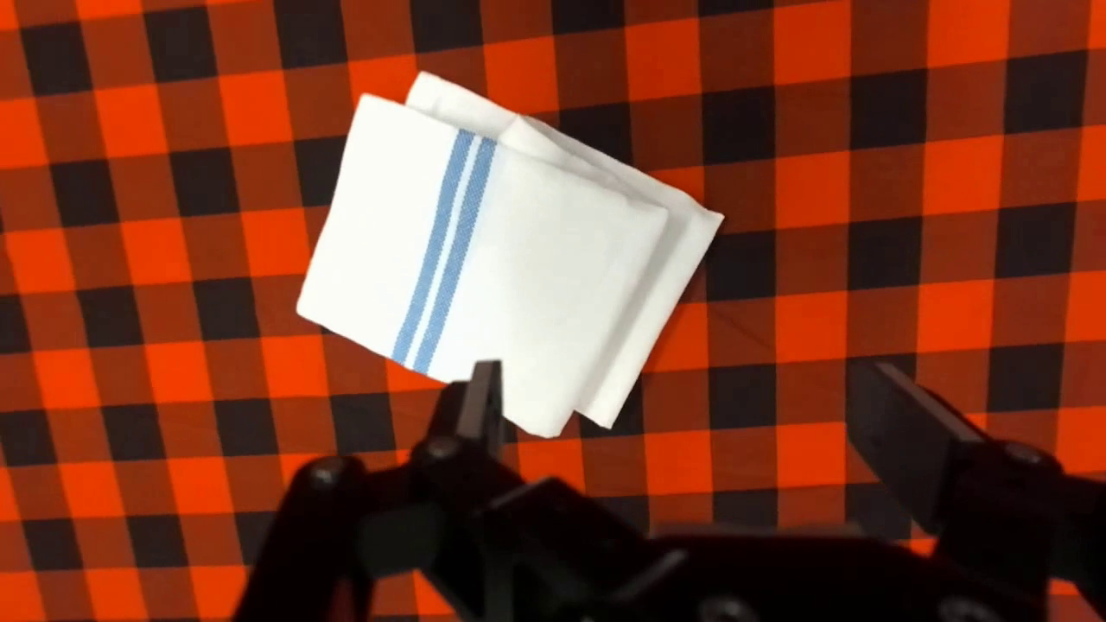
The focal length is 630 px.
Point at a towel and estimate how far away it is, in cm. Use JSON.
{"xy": [481, 256], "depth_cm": 37.0}
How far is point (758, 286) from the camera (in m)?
0.379
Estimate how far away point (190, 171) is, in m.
0.395
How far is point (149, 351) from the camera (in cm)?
42.3
